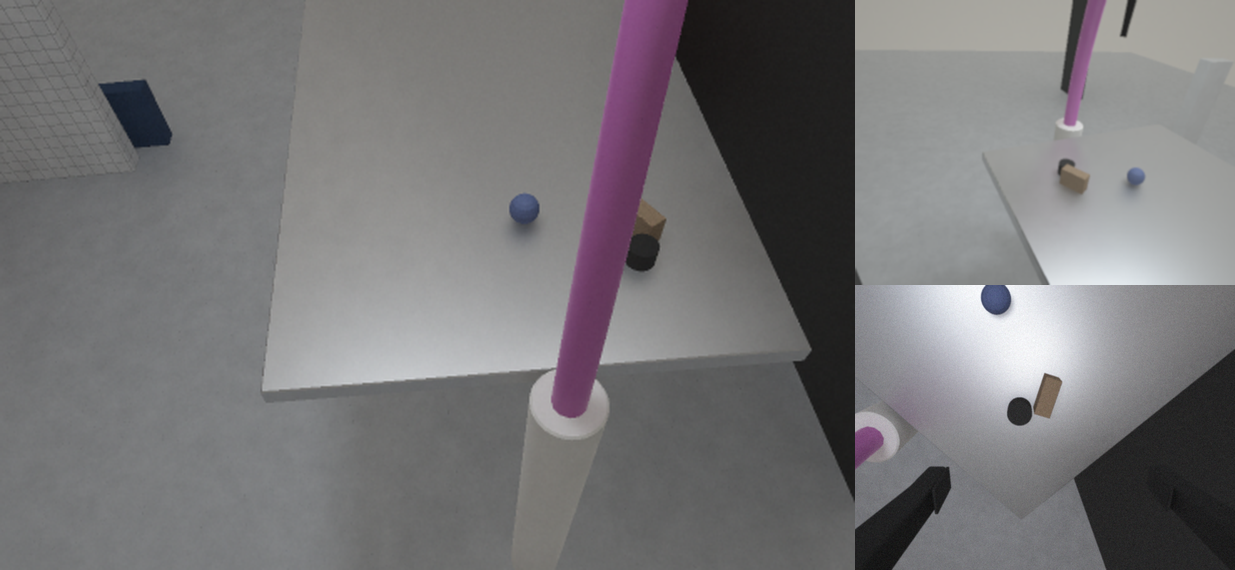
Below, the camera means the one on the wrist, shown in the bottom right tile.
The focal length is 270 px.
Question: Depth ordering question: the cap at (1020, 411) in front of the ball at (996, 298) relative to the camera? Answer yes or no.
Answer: No.

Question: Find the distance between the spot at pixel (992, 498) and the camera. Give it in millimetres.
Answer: It's 1281 mm away.

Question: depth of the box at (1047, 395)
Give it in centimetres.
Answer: Approximately 41.0 cm.

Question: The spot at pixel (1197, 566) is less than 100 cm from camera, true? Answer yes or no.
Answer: Yes.

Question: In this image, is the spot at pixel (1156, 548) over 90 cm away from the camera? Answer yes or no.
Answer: No.

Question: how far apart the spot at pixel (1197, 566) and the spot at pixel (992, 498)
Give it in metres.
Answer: Somewhere around 0.896 m.

